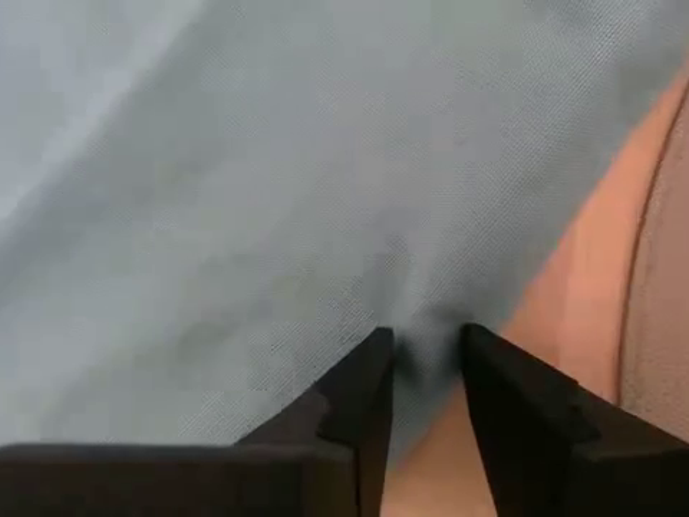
Prompt: What distance separates the point at (622, 125) from the camera?
Response: 4.1 in

Prompt: How far away does the point at (316, 92) sit from the point where this was shot?
Response: 4.7 in

Prompt: Looking at this photo, what's the depth of the point at (116, 387)?
Response: 4.8 in

Prompt: How far into the scene is the point at (596, 72), counting from the camera?
Response: 4.2 in

Prompt: Could you work out the distance between the point at (316, 92) and the point at (622, 125)?
Response: 3.0 in

Prompt: What's the depth of the point at (223, 91) in this frame?
Response: 4.9 in

Prompt: From this vantage point, how far off is the point at (29, 389)?
Response: 4.9 in

Prompt: Work out how far the point at (327, 326) is from the camera's viewpoint.
Response: 4.5 in

